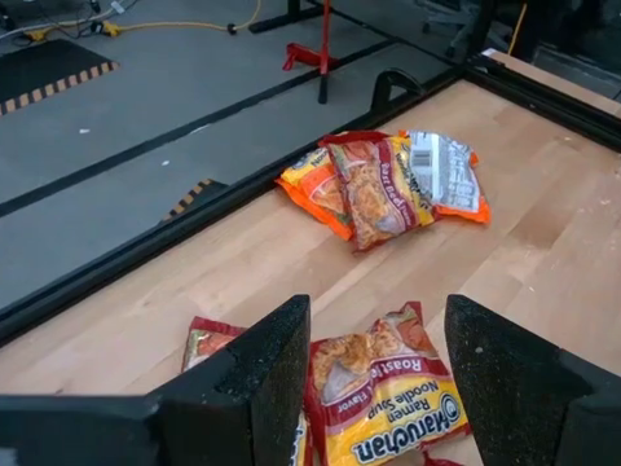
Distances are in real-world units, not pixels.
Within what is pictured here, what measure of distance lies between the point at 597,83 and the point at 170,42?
280.5 centimetres

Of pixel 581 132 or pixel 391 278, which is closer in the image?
pixel 391 278

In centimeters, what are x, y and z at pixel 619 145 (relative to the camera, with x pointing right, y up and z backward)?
(48.5, 13.7, -62.3)

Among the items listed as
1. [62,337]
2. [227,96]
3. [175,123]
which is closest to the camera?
[62,337]

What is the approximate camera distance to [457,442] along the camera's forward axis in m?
0.322

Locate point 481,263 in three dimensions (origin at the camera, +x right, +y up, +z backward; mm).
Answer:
(190, -34, -452)

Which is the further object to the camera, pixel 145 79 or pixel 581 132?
pixel 145 79

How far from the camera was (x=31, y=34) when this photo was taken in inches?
97.10

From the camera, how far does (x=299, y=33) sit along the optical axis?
278.4cm

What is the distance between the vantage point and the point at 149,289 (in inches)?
15.84

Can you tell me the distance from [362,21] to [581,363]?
3.324 meters

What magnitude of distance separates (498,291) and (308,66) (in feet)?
7.610

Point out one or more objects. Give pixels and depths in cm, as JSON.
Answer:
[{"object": "packet", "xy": [387, 396], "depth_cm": 30.2}]

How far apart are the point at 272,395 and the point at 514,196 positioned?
0.546 meters

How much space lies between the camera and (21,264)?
143.6cm

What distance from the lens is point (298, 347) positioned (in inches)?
3.39

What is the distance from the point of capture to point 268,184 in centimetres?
49.9

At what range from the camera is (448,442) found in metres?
0.321
